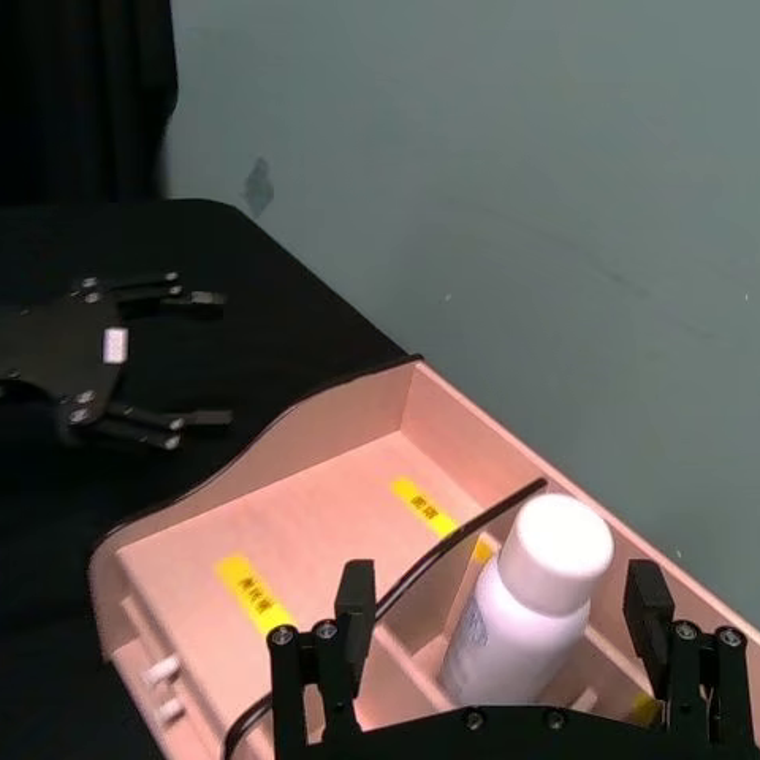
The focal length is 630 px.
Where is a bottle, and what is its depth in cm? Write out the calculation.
Location: (524, 618)
Opposite edges: (477, 582), (582, 634)
Apparent size = √((582 - 477)² + (634 - 582)²) = 117 px
Actual size ≈ 4.2 cm
Depth = focal length × actual size / apparent size = 630 × 4.2 / 117 = 22.6 cm
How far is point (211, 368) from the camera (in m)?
0.538
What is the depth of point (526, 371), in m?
0.537
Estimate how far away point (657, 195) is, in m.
0.417
